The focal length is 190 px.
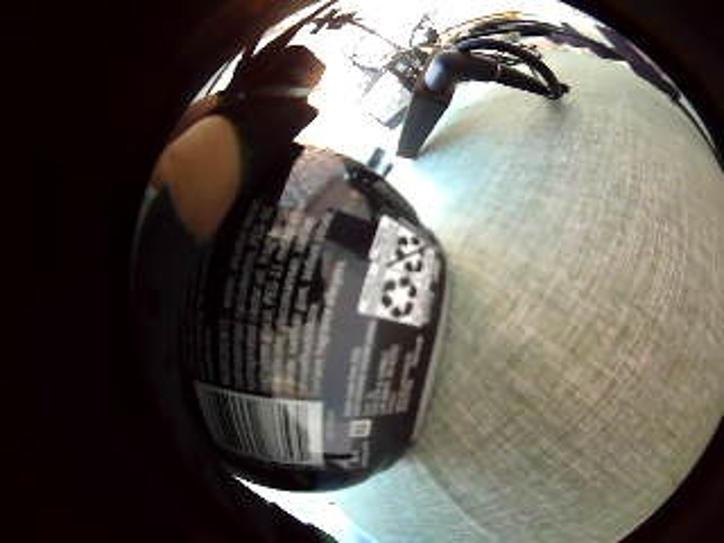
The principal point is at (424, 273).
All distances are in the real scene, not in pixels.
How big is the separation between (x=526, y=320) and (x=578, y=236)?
2.9 centimetres

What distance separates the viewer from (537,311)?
4.6 cm

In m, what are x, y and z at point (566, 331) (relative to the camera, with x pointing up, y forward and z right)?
(-0.015, 0.038, 0.037)

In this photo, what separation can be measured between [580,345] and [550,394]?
0.015 meters

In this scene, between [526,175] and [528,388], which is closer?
[528,388]

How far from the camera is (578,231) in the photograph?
41mm

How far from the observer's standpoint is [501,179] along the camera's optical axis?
0.069 meters

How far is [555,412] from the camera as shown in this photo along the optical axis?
0.100 ft

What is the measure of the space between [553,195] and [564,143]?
28 mm

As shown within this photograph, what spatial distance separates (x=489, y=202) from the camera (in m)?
0.070

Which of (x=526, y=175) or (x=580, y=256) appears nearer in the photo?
(x=580, y=256)

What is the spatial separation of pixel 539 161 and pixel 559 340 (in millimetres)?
65

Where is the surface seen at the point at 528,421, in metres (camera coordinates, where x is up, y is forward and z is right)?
(-0.041, 0.035, 0.029)

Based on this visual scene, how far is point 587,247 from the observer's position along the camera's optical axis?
0.038 m

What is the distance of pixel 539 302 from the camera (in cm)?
4.6

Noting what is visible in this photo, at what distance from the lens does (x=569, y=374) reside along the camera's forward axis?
3.3 centimetres

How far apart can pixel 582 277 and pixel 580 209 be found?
22 mm

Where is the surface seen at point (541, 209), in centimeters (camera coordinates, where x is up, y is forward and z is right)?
(2.2, 5.2, 4.0)

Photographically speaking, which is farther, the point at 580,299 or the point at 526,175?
the point at 526,175

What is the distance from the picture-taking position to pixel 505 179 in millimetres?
67
